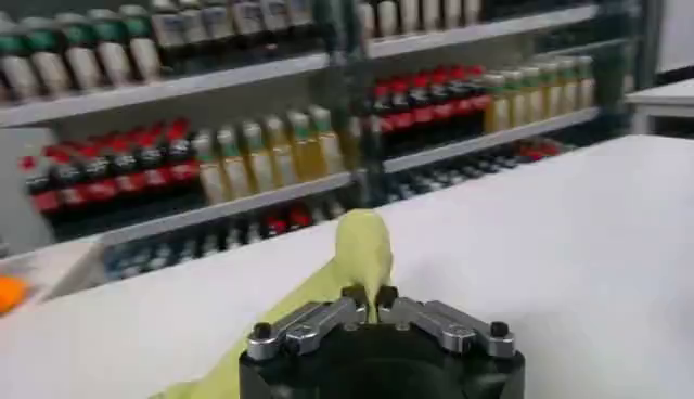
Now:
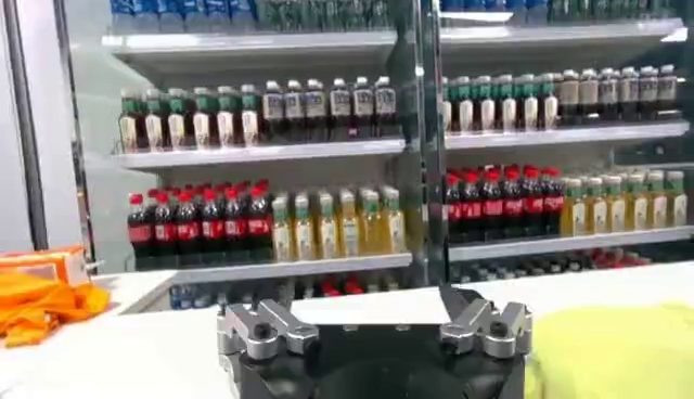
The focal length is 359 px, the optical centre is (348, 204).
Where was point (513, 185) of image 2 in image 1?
[440, 89]
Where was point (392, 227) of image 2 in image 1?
[326, 148]
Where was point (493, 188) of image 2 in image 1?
[421, 94]
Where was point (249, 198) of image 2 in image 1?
[168, 142]
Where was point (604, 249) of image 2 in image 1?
[525, 140]
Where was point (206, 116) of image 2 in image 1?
[88, 51]
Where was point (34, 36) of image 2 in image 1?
out of view
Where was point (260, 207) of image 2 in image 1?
[182, 149]
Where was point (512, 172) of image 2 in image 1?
[439, 75]
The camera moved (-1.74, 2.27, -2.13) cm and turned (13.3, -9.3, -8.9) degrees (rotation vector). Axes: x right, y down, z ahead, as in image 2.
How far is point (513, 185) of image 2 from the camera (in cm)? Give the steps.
Same point in image 1: (440, 89)
Lens distortion: small
Without the rotation = (440, 89) rotated by (-13.3, 9.3, 8.9) degrees = (511, 192)
Disparity in y = 192 - 185 = 7 px, too small to triangulate
Estimated depth ≈ 119.5 cm
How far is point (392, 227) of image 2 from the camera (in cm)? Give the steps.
Same point in image 1: (326, 148)
Lens distortion: small
Without the rotation = (326, 148) rotated by (-13.3, 9.3, 8.9) degrees = (387, 233)
Disparity in y = 233 - 227 = 6 px, too small to triangulate
Estimated depth ≈ 115.1 cm
